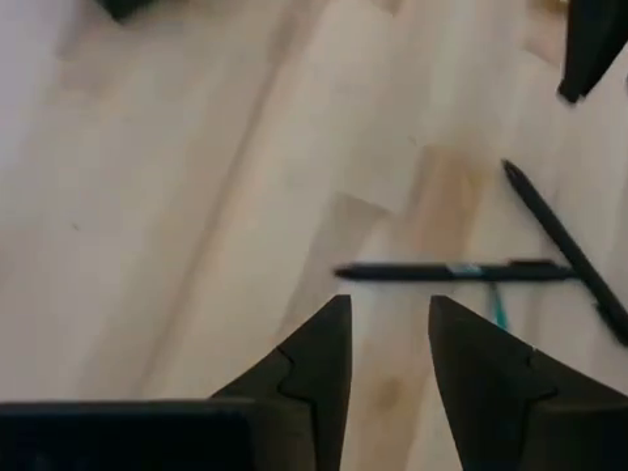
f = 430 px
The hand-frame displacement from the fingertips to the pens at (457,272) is 50 millimeters right, 49 millimeters down and 134 millimeters forward.
